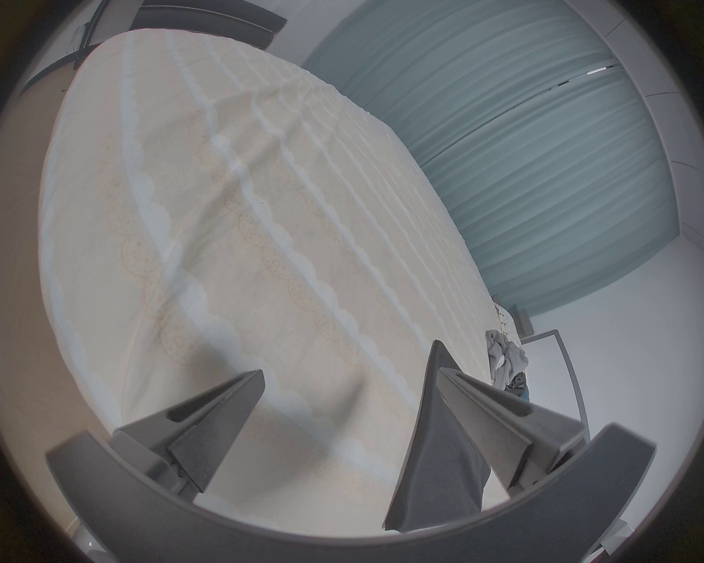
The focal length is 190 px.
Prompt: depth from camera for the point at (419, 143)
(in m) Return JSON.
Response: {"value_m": 1.197}

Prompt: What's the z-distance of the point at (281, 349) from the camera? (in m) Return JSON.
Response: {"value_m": 0.106}

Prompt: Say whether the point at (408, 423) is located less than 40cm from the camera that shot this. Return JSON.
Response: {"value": true}

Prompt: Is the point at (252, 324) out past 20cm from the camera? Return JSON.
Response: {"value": false}

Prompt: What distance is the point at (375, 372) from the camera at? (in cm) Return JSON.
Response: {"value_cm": 15.3}

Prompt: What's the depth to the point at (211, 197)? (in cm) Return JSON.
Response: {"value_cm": 10.5}

